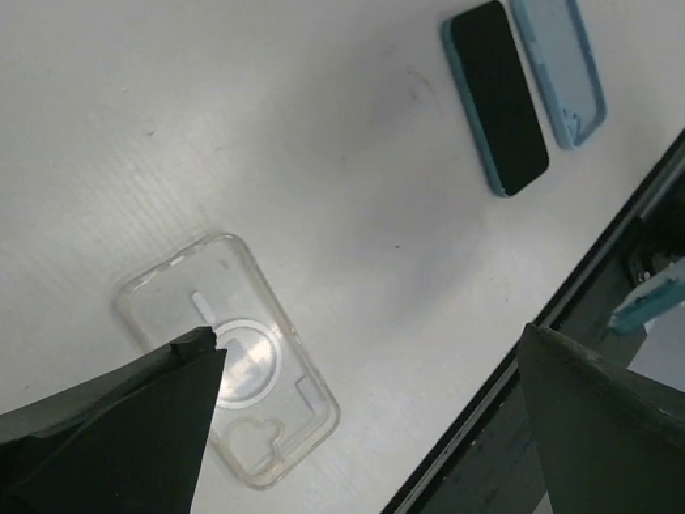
Left or right: which direction should I push the phone to widen its gap from the photo's centre line?
A: left
B: right
B: right

Suppose a check flags an error unless the phone sits right of the gripper from the camera's view. Would the check pass?
A: yes
B: no
A: yes

Which side should I shove the blue case at 547,15 from, left or right, so it slides out of the frame across the more distant side edge?
A: right
B: left
A: right

